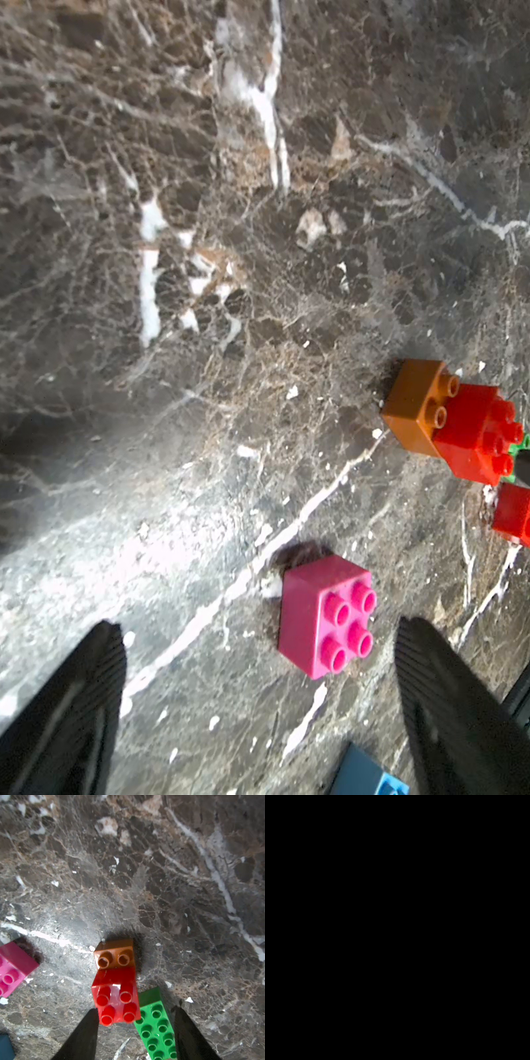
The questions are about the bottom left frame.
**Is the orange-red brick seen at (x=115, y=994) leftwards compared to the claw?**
Yes

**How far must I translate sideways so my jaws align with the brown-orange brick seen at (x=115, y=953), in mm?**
16 left

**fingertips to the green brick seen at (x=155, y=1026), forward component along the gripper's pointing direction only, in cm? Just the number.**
2.4

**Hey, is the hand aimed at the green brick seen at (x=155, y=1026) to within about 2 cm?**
No

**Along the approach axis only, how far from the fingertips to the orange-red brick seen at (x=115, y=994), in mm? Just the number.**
14

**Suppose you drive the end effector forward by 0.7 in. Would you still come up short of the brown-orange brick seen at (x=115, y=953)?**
Yes

